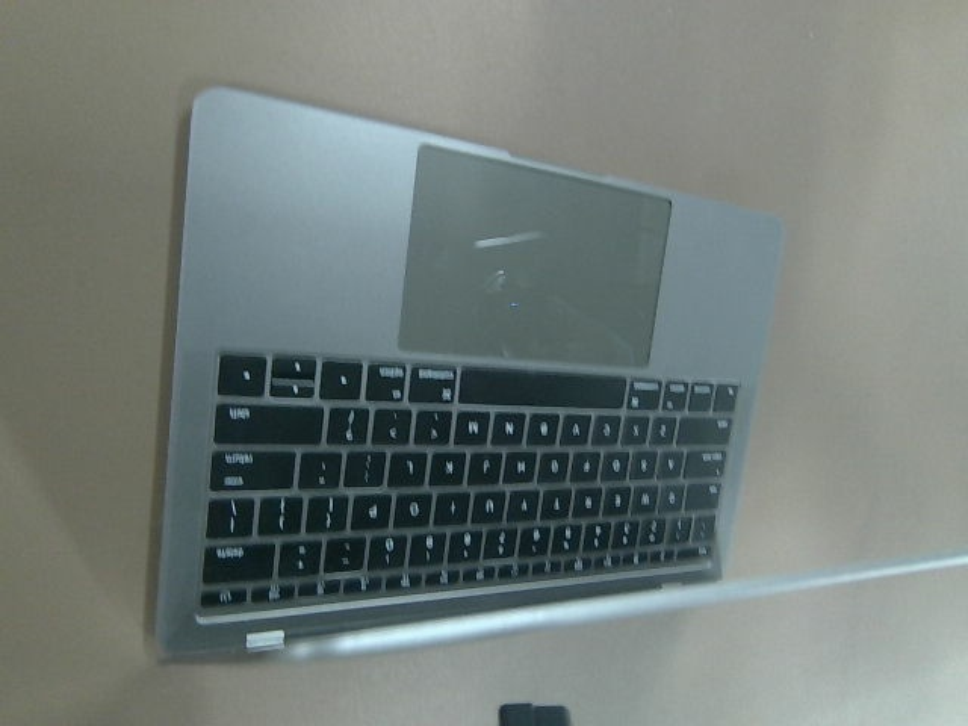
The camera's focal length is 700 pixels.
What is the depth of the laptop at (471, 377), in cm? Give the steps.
True size ~ 21.7 cm
Edge pixels: (455, 622), (488, 147)
Size in the image = sqrt((488 - 455)**2 + (622 - 147)**2) = 476 px
Depth = focal length * true size / size in the image = 700 * 21.7 / 476 = 31.9 cm
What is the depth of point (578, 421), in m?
0.342
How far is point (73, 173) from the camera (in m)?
0.236
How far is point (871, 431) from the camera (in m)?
0.471
